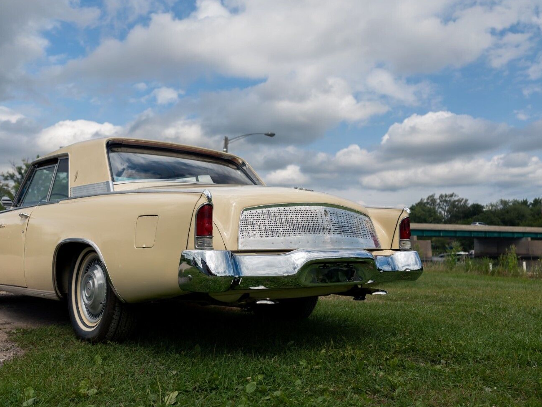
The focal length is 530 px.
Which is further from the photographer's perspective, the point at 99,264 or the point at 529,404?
the point at 99,264

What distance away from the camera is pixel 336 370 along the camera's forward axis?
344 cm

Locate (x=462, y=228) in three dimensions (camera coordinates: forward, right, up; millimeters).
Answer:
(60895, 21789, -2792)

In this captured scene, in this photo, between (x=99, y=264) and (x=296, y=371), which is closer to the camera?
(x=296, y=371)

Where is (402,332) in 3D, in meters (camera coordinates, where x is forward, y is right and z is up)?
(4.66, 1.14, -1.12)

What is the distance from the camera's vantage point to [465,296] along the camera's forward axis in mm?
8119

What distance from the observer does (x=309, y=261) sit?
3.35m

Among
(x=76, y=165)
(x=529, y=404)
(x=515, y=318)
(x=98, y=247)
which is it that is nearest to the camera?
(x=529, y=404)

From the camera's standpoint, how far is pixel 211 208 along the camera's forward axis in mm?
3375

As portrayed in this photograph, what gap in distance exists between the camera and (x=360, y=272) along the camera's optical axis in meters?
3.71

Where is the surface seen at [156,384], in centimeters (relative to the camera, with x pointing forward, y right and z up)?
(311, -66, -105)

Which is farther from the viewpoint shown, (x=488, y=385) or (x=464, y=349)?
(x=464, y=349)

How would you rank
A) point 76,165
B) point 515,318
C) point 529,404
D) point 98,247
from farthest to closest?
point 515,318 > point 76,165 > point 98,247 > point 529,404

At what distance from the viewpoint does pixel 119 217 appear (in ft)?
12.3

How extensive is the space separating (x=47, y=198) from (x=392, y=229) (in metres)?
3.22

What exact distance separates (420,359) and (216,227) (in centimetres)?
176

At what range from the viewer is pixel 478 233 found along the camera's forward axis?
62.1 m

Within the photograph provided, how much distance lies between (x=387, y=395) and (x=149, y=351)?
1700mm

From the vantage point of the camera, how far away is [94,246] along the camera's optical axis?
389 centimetres

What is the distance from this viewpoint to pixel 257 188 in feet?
12.9

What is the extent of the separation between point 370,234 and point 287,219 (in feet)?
2.85

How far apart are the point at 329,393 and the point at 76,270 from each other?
2.40 metres

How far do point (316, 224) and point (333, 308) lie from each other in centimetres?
274
